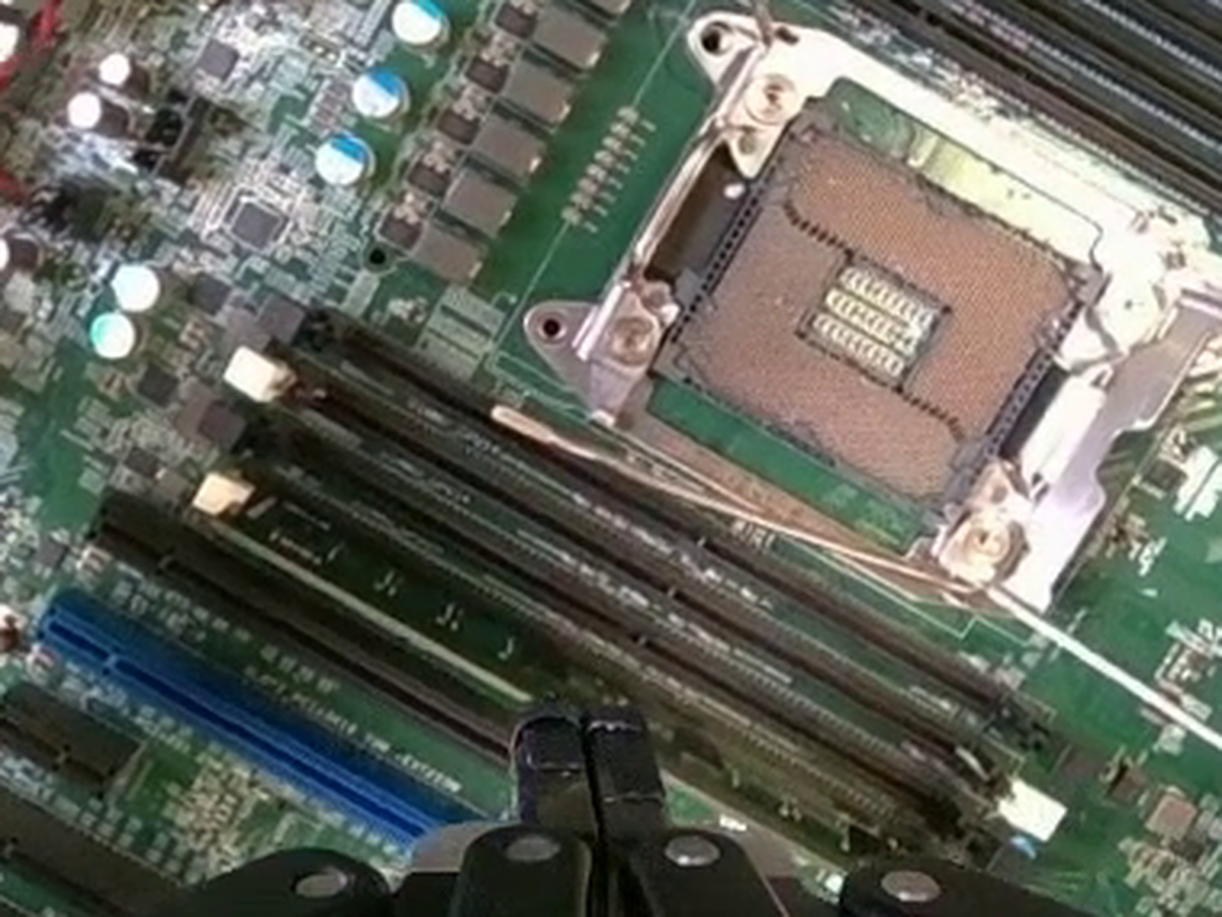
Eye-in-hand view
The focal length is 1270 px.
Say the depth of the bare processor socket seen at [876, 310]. 21.6 centimeters
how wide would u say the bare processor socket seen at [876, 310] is 5.7 centimeters
